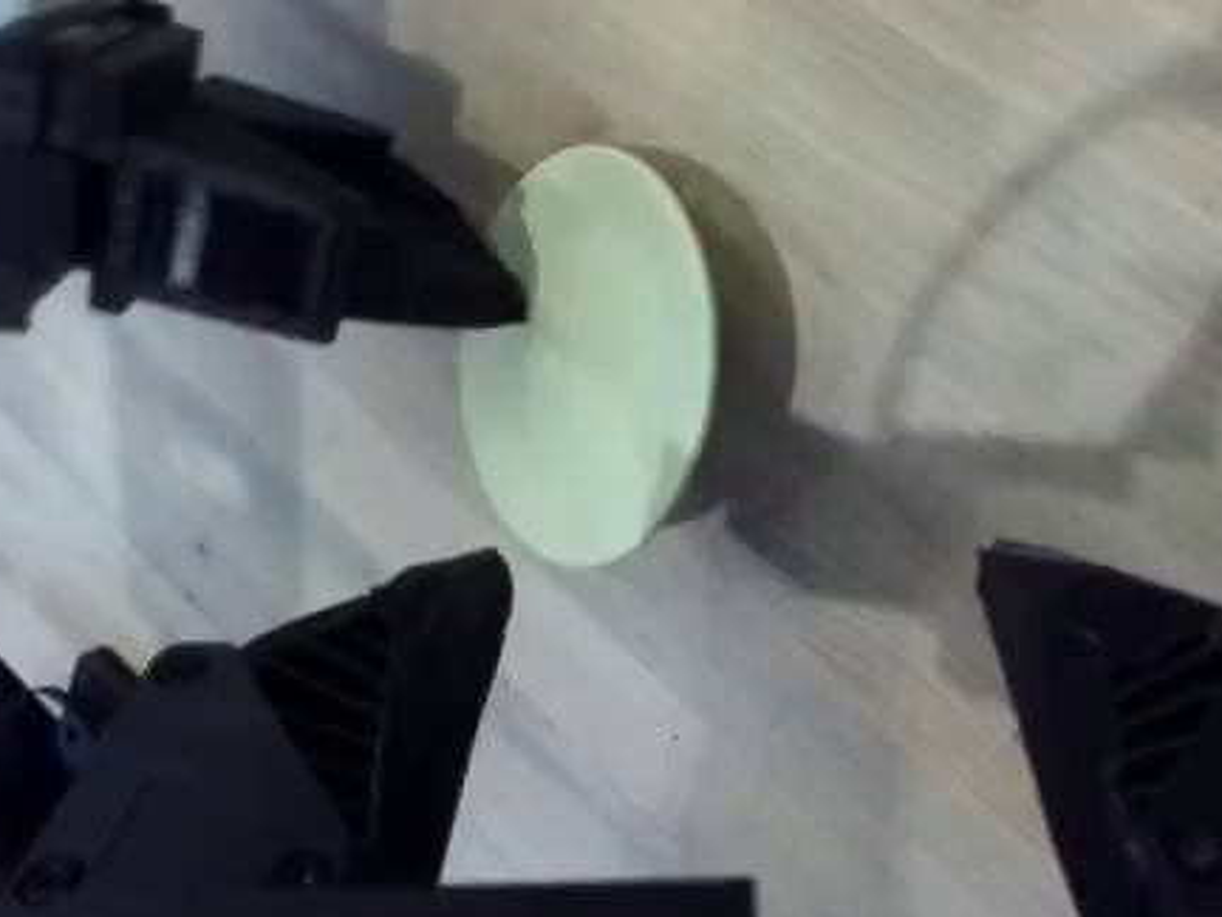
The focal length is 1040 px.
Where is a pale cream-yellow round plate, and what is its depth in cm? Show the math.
Position in the image: (589, 383)
Edges: (588, 148), (588, 564)
Span in the image = 564 - 148 = 416 px
Real span ~ 11.5 cm
Depth = focal length * real span / span in the image = 1040 * 11.5 / 416 = 28.8 cm
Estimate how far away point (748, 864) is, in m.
0.339
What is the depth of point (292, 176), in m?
0.251
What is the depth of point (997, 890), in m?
0.300
